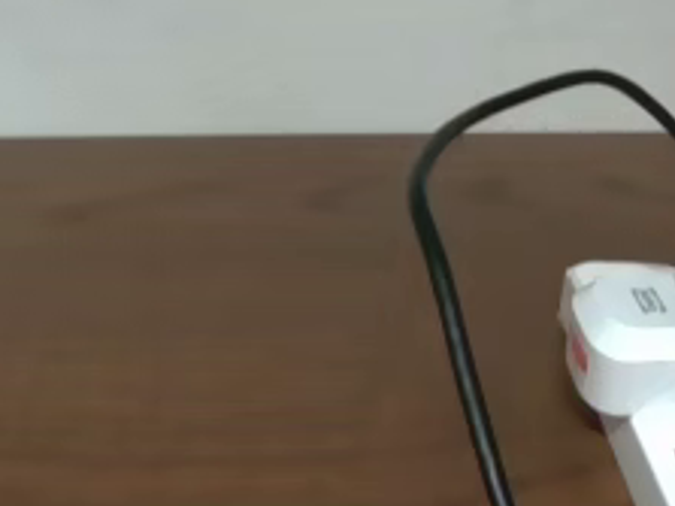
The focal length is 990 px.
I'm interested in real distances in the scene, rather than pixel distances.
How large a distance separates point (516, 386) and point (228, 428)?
0.376 ft

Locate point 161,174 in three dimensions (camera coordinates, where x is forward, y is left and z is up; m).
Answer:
(0.570, 0.100, 0.045)

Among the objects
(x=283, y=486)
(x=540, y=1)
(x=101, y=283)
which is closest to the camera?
(x=283, y=486)

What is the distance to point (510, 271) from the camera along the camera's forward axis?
0.466 meters

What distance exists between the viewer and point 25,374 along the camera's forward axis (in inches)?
16.06

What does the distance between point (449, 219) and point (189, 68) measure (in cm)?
19.4

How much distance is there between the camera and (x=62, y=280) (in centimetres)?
47.0

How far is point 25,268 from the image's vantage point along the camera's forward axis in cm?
48.3

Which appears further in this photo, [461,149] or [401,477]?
[461,149]

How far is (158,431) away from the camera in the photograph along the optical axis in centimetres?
37.2

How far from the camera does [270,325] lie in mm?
432

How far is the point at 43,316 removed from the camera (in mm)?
444

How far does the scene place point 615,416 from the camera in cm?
34.7

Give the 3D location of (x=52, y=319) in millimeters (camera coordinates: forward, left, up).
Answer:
(442, 126, -30)

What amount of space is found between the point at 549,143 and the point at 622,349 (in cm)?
27.7

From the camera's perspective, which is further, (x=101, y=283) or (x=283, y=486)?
(x=101, y=283)

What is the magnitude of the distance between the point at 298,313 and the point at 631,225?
184 mm

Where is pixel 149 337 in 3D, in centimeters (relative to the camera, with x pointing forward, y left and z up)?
(42.7, 8.1, -3.7)

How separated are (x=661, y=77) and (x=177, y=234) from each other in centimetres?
31.7

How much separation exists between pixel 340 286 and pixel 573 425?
0.448 ft

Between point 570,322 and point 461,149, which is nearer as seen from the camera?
point 570,322

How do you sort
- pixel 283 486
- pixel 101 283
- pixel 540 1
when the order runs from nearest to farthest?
pixel 283 486 → pixel 101 283 → pixel 540 1

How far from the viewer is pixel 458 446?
1.180 ft
